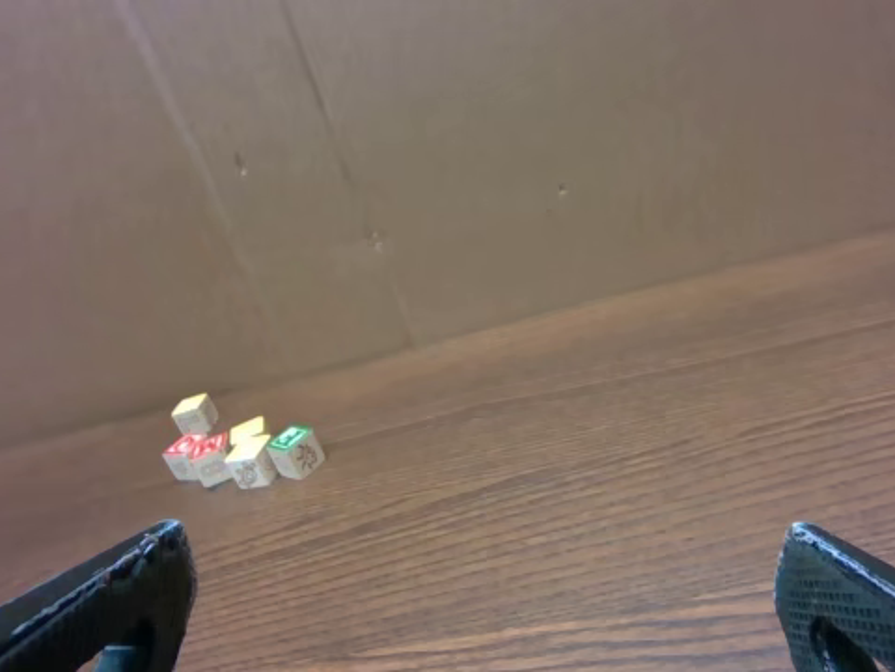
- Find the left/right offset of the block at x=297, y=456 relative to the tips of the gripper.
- Left 14.9 centimeters
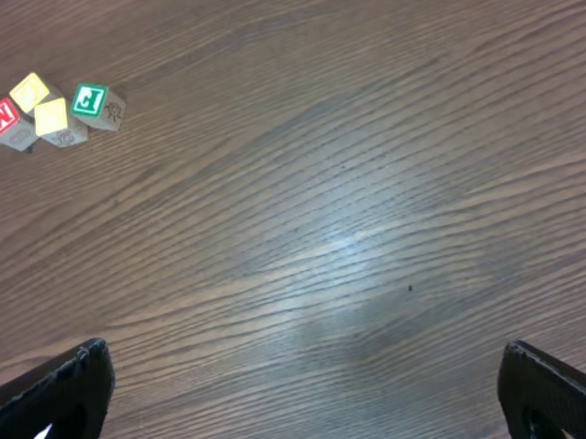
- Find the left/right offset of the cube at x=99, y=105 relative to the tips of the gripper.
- Left 17.9 centimeters
